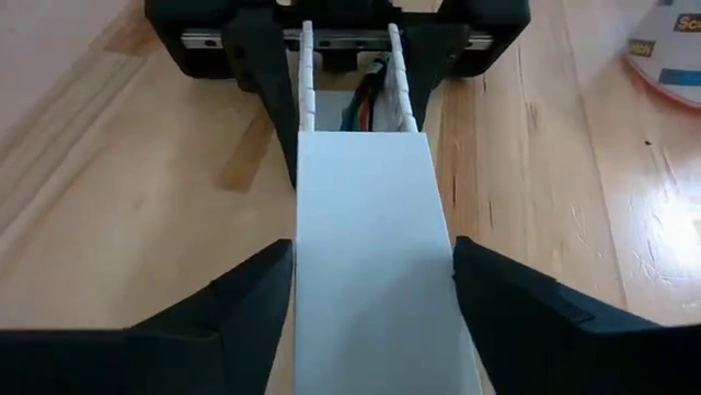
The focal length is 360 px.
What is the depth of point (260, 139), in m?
0.186
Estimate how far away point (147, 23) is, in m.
0.227
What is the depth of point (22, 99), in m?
0.193
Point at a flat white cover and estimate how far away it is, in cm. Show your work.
Position in the image: (368, 241)
Edge pixels: (296, 263), (451, 263)
Size in pixels = 451 − 296 = 155 px
True size ≈ 4.5 cm
Depth = focal length × true size ÷ size in pixels = 360 × 4.5 ÷ 155 = 10.5 cm
